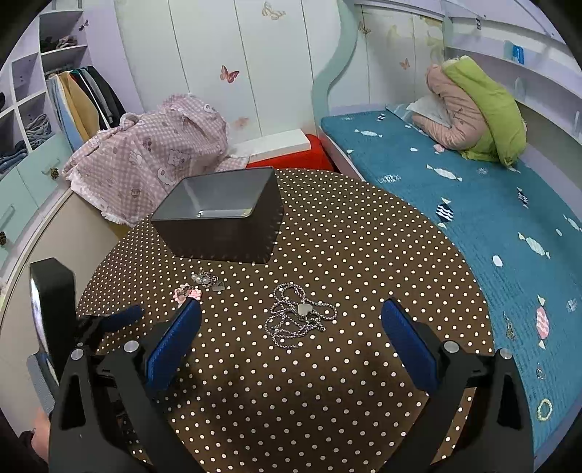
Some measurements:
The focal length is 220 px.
Judging by depth only, is the spot at x=290, y=54 nearer to the viewer than the spot at x=300, y=252? (yes/no) Answer: No
depth from camera for the blue bed at x=455, y=204
Measure in metres. Answer: 0.643 metres
Point to a red box. Answer: x=292, y=158
Let me know the depth of the spot at x=421, y=139. Measure in metres. Answer: 1.007 metres
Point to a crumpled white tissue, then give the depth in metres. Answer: The camera can't see the crumpled white tissue from here.
